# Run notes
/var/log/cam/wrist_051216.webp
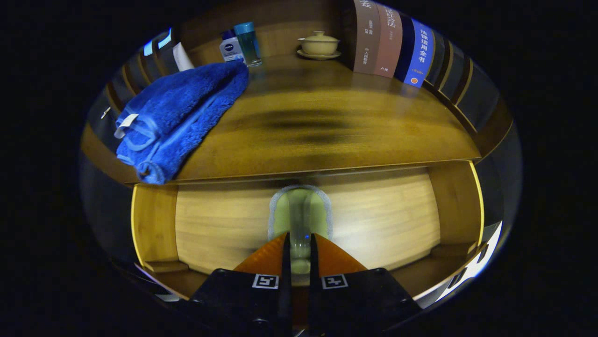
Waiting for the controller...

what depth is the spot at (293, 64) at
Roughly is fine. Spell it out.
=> Eight inches
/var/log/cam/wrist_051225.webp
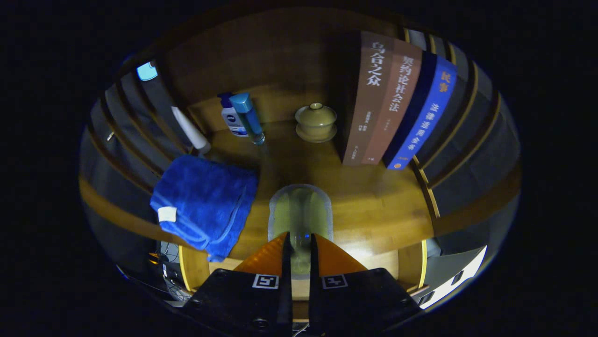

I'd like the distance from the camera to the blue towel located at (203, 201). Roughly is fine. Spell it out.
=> Eight inches
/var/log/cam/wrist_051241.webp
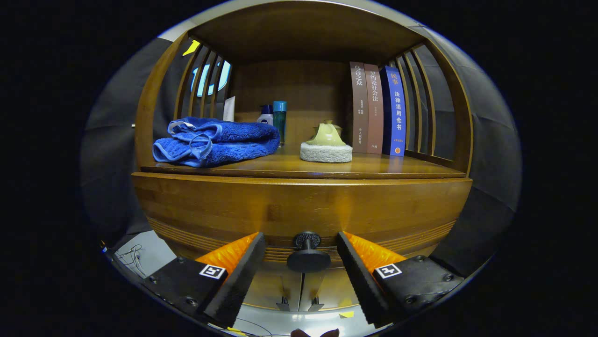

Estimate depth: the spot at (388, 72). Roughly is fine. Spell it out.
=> Ten inches
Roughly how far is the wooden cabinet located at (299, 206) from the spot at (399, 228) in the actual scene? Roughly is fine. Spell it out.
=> Five inches
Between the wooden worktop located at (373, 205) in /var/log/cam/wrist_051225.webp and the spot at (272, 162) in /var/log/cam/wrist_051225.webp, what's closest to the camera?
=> The wooden worktop located at (373, 205) in /var/log/cam/wrist_051225.webp
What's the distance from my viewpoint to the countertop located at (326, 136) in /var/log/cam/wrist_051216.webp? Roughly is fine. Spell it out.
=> Five inches
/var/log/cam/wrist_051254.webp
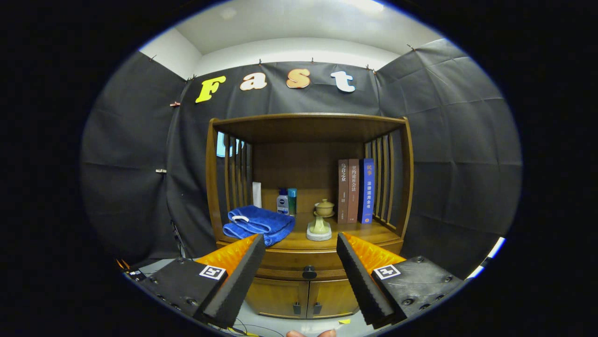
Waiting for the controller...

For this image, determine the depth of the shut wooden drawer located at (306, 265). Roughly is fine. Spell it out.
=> Fourteen inches
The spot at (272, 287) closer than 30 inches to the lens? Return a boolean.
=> True
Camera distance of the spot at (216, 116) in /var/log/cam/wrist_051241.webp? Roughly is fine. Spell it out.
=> Fourteen inches
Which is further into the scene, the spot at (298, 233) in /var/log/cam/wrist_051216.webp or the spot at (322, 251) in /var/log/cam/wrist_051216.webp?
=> The spot at (298, 233) in /var/log/cam/wrist_051216.webp
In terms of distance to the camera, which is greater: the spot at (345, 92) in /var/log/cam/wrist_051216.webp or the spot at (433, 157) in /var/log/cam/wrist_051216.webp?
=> The spot at (345, 92) in /var/log/cam/wrist_051216.webp
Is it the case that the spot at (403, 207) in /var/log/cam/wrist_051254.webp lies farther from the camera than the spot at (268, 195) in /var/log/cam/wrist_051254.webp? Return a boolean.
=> False
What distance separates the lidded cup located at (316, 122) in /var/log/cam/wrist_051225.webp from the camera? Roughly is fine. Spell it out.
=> Ten inches
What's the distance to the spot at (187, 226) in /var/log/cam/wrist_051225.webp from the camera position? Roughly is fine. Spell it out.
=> Seven inches
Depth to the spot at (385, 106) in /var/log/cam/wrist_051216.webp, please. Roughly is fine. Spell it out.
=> Five inches
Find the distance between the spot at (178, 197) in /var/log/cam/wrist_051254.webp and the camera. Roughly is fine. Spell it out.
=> Thirty-seven inches
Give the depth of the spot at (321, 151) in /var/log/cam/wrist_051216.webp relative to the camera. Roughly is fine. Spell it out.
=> Five inches
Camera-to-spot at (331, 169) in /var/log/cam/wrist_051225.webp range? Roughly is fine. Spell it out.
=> Eleven inches
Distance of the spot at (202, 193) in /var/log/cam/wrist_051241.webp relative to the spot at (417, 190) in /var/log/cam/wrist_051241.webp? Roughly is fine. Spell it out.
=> Eight inches
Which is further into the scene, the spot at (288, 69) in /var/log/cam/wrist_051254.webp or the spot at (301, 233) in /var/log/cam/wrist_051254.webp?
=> The spot at (288, 69) in /var/log/cam/wrist_051254.webp
